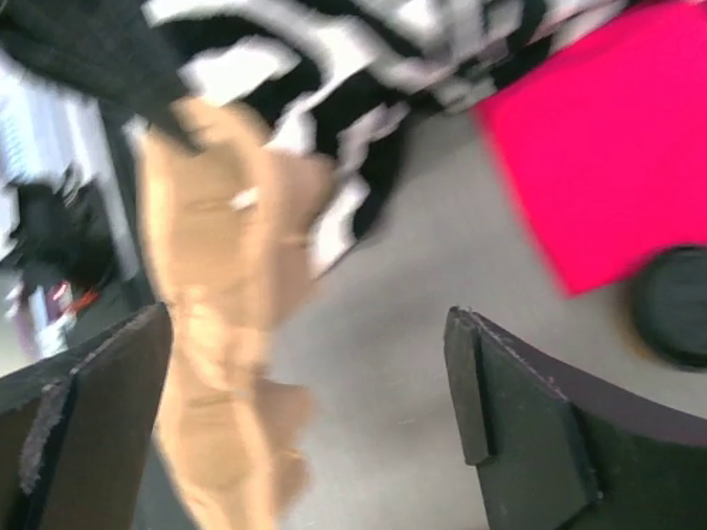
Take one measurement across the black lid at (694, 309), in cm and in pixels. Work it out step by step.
True size ≈ 8.1 cm
Endpoints: (694, 247), (694, 367)
Apparent size = 367 - 247 = 120 px
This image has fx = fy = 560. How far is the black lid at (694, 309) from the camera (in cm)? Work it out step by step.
Depth = focal length · true size / apparent size = 560 · 8.1 / 120 = 37.8 cm
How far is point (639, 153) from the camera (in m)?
0.477
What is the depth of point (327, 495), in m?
0.491
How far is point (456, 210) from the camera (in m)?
0.530
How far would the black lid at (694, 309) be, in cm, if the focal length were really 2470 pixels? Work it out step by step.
Depth = focal length · true size / apparent size = 2470 · 8.1 / 120 = 166.7 cm
